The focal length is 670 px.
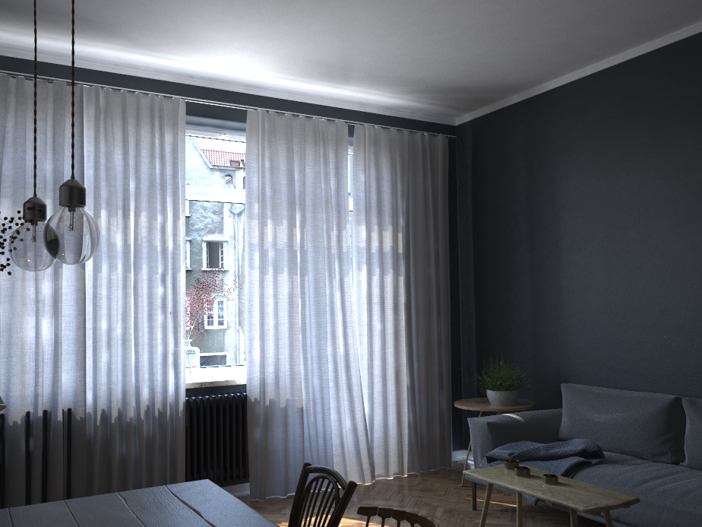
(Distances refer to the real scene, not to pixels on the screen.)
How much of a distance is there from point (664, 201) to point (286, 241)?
256cm

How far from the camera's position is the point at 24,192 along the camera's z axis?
4.10m

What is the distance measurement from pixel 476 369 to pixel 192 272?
2514 mm

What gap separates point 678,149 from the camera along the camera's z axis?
4166 millimetres

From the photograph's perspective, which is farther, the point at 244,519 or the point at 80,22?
the point at 80,22

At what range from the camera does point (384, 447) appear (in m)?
5.24

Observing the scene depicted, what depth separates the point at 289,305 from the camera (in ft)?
16.1

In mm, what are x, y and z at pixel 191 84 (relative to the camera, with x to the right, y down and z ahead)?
(-1137, -1280, 4843)

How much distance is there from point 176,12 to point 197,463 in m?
2.89

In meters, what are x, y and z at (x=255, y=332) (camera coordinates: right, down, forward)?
(-0.68, 0.49, 4.77)

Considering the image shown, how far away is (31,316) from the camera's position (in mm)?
4102

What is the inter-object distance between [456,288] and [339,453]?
1.83 meters

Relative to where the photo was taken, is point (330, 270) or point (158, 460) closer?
point (158, 460)

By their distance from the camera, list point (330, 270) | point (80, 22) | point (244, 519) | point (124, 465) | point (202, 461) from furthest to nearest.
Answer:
point (330, 270) → point (202, 461) → point (124, 465) → point (80, 22) → point (244, 519)

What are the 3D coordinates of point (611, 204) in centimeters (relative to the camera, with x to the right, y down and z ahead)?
(177, -40, 459)

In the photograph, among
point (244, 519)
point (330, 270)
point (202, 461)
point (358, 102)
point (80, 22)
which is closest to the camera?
point (244, 519)

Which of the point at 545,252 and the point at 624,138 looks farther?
the point at 545,252

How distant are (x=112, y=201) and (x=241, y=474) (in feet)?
6.72

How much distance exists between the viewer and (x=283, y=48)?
4.34 meters

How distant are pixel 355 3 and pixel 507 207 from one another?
2344mm

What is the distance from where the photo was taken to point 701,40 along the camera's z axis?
160 inches

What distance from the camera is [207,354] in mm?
4990

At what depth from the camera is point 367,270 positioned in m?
5.26
